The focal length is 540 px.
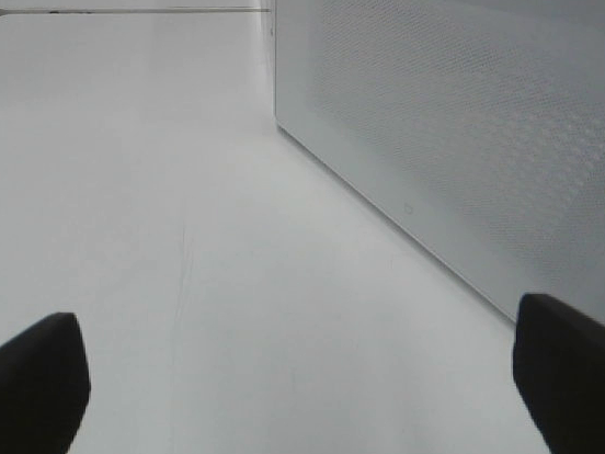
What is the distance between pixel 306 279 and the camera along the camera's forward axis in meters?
0.43

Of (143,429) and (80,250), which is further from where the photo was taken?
(80,250)

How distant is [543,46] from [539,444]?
248mm

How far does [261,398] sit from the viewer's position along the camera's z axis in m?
0.37

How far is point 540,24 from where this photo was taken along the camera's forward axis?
11.12 inches

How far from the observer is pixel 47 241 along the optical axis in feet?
1.47

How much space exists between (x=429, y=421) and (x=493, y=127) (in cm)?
19.6

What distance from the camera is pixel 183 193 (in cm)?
48.9

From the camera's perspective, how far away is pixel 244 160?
518 mm

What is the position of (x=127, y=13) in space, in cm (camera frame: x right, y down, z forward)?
(-22.2, -27.1, 68.4)

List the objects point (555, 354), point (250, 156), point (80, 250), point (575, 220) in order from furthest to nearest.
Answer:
point (250, 156), point (80, 250), point (575, 220), point (555, 354)

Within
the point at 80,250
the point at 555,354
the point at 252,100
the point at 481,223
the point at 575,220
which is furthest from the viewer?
the point at 252,100

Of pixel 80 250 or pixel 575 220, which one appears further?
pixel 80 250

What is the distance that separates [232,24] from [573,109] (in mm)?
489

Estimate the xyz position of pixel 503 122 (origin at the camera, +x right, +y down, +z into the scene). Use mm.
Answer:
(122, -64, 329)

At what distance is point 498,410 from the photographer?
37.1 centimetres

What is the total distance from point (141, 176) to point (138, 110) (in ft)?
0.32

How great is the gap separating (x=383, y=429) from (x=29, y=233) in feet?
1.05

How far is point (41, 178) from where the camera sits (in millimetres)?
495

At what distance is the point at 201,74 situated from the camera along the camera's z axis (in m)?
0.61

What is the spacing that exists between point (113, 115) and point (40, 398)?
19.58 inches

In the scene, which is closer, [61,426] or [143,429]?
[61,426]

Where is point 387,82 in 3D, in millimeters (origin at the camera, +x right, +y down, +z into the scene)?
(62, -105, 392)
